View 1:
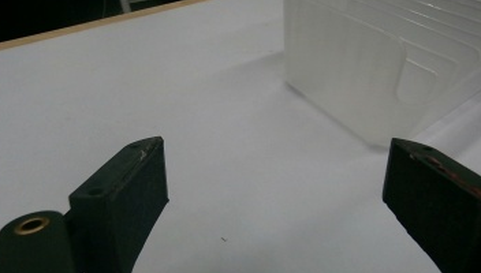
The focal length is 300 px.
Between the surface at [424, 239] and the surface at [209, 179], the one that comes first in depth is the surface at [424, 239].
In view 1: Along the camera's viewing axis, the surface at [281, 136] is 9.6 inches out.
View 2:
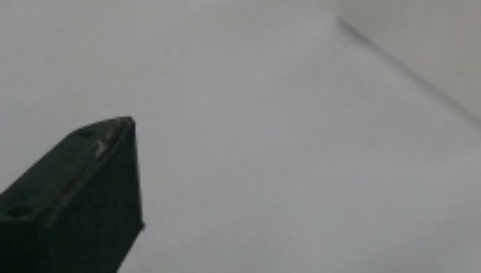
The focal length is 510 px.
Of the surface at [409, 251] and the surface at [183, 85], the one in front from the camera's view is the surface at [409, 251].
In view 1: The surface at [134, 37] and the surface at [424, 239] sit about 15.0 inches from each other.
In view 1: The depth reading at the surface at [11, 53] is 13.9 inches.
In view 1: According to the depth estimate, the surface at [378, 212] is 7.6 inches from the camera.
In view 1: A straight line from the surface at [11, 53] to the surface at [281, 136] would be 13.2 inches long.
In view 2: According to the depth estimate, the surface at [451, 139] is 8.5 inches from the camera.
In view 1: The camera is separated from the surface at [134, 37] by 14.9 inches.
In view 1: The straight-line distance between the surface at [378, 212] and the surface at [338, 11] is 5.4 inches.
